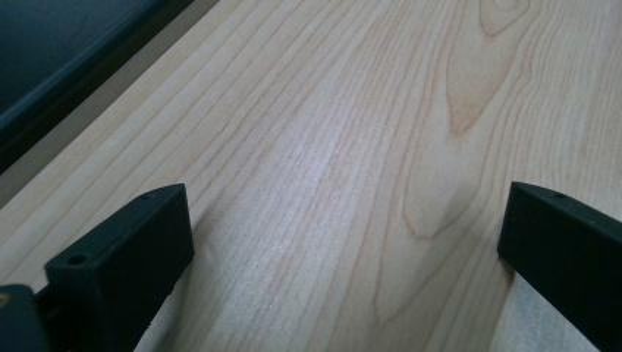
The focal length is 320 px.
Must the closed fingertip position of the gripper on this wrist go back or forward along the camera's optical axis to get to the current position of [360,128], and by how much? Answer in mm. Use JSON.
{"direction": "forward", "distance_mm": 27}

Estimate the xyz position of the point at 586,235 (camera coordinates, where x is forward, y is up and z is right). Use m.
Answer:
(0.068, -0.013, 0.059)

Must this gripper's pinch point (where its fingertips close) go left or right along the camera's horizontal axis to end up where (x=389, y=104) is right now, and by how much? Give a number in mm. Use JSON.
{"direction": "right", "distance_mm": 26}

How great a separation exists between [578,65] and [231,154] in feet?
0.57

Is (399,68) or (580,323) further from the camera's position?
(399,68)

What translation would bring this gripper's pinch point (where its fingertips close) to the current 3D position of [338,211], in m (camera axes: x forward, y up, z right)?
(0.010, -0.006, 0.001)

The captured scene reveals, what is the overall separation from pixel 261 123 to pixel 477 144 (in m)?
0.09

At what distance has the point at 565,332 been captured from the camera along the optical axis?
0.09 m

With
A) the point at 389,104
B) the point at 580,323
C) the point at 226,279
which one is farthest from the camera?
the point at 389,104

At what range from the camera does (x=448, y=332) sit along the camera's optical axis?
0.344 ft

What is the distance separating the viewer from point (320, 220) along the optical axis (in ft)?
0.40

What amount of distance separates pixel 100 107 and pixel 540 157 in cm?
19.5

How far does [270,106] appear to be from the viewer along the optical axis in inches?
5.72

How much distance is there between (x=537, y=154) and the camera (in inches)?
5.30

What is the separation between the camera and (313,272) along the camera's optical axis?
0.11 meters

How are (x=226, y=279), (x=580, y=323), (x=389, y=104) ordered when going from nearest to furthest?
1. (x=580, y=323)
2. (x=226, y=279)
3. (x=389, y=104)

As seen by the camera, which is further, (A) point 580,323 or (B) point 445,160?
(B) point 445,160

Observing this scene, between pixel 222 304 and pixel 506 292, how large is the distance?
9.9 centimetres

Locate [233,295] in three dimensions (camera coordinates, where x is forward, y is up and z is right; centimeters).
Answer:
(10.9, -4.1, -2.7)

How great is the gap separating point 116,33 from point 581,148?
0.22 metres

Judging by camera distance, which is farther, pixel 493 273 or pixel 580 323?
pixel 493 273

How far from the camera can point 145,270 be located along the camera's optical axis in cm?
7.0

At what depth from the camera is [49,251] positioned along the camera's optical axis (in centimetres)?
11.5

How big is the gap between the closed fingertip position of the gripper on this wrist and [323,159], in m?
0.03

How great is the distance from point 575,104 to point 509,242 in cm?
10.1

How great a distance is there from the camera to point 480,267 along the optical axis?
114 mm

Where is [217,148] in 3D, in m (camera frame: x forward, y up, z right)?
(0.135, 0.012, -0.040)
